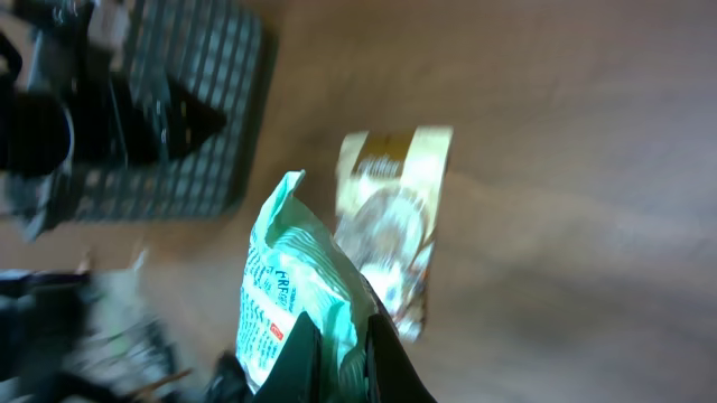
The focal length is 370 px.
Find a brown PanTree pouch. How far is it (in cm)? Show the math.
Pixel: (392, 163)
Edges: (339, 220), (433, 234)
Size in pixels = sqrt((433 - 339)**2 + (234 - 220)**2) = 95 px
Physical size ~ 11.2 cm
Distance = focal length * physical size / size in pixels = 370 * 11.2 / 95 = 43.6 cm
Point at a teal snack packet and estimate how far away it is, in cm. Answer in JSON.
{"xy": [303, 278], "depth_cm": 9.1}
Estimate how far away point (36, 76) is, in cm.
25.7
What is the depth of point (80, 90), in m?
0.26
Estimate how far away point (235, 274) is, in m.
0.62
